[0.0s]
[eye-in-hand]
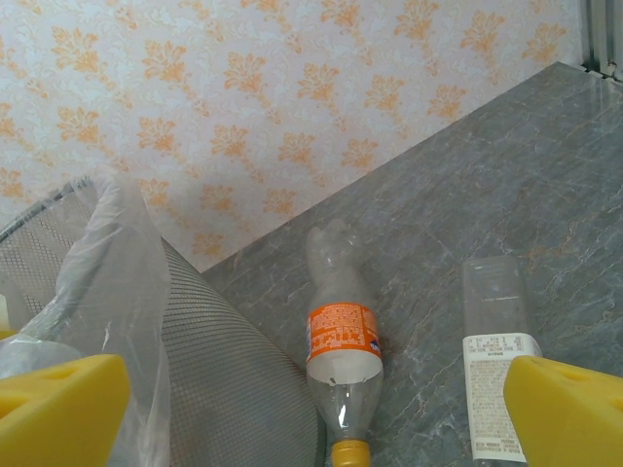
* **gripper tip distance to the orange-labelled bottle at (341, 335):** 0.25m
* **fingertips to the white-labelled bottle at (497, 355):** 0.21m
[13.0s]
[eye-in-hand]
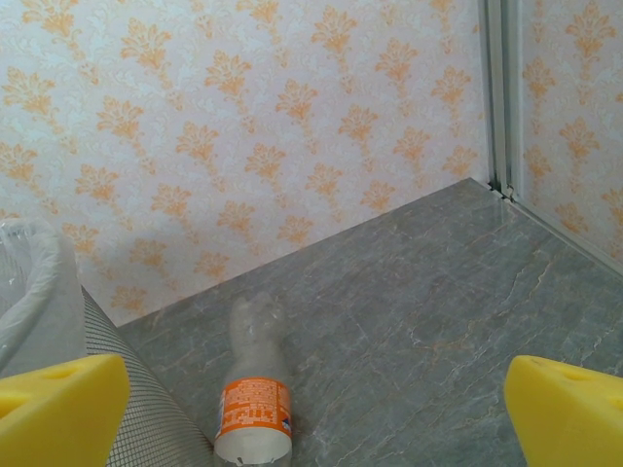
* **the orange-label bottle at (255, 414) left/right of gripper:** Left
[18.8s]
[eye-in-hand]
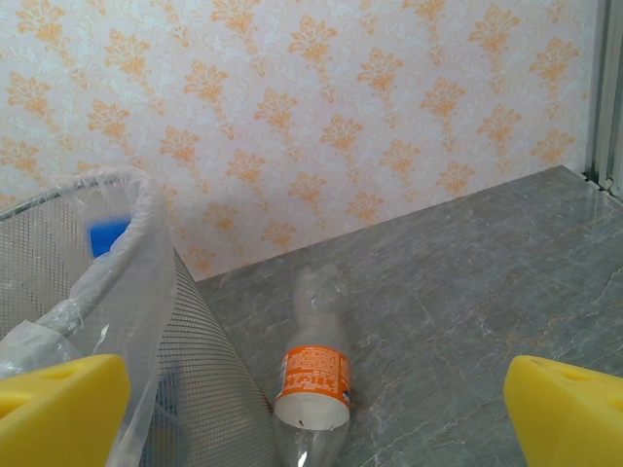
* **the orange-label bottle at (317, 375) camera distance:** 0.35m
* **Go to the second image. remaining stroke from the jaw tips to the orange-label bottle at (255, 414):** 0.16m
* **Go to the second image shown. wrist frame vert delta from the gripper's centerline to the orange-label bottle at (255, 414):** 0.22m down
